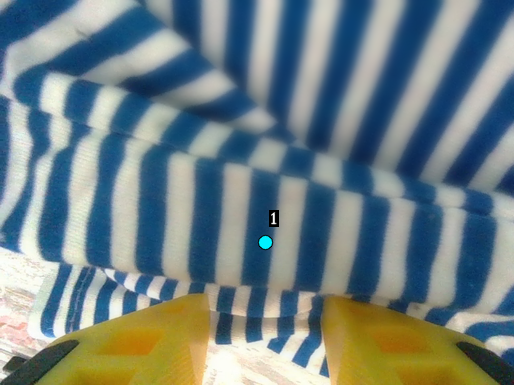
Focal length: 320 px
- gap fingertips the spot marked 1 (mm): 37
